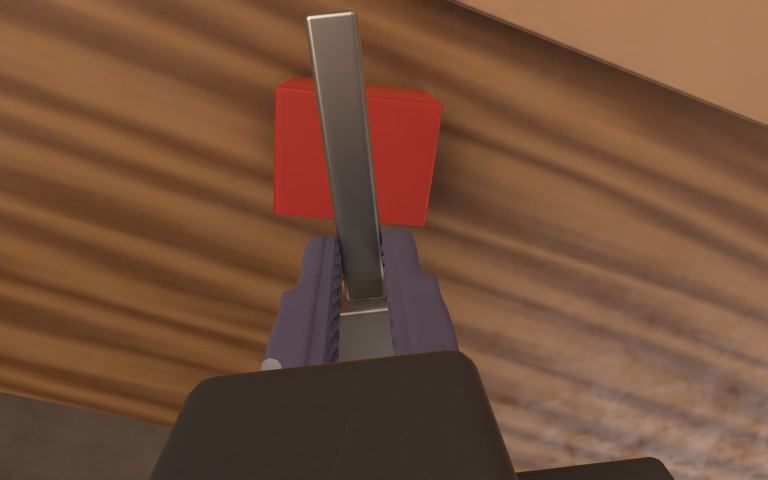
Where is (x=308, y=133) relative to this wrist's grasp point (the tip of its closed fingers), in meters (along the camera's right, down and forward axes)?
(-0.037, -0.069, 0.108)

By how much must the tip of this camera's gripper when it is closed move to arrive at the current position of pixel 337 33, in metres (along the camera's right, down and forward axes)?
(-0.006, -0.067, -0.031)

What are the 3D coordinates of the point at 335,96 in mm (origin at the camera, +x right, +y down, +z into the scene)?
(-15, -45, 144)

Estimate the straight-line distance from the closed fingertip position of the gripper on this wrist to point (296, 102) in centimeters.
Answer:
13.9

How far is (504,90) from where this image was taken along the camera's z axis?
0.349 metres

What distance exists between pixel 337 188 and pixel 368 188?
0.035 feet

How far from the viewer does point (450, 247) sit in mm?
399

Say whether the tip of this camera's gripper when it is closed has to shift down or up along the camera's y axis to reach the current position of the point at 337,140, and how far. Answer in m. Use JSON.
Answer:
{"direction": "up", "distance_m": 0.037}

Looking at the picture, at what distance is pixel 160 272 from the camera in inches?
15.58

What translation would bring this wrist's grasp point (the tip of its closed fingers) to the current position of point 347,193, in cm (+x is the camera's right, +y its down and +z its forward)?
(-0.4, -2.1, -1.1)

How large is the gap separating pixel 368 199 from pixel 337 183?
0.012 meters

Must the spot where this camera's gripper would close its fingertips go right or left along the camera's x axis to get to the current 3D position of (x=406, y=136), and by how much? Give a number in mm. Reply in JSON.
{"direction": "right", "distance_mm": 22}

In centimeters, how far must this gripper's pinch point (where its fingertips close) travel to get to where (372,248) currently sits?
0.5

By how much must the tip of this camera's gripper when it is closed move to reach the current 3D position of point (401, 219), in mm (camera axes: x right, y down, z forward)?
(20, -18, 133)

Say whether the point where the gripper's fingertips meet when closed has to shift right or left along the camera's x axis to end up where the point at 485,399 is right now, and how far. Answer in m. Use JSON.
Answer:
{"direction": "right", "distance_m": 0.018}

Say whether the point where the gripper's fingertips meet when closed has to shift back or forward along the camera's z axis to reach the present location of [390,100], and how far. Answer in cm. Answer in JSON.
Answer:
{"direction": "forward", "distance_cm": 10.3}

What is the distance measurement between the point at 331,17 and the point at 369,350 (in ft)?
0.381

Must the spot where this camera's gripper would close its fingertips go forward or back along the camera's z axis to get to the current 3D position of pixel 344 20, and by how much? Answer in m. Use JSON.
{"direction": "back", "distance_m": 0.032}

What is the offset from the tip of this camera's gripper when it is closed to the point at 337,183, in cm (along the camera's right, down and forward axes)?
(-0.7, -2.4, -1.3)

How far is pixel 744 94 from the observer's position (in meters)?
0.341
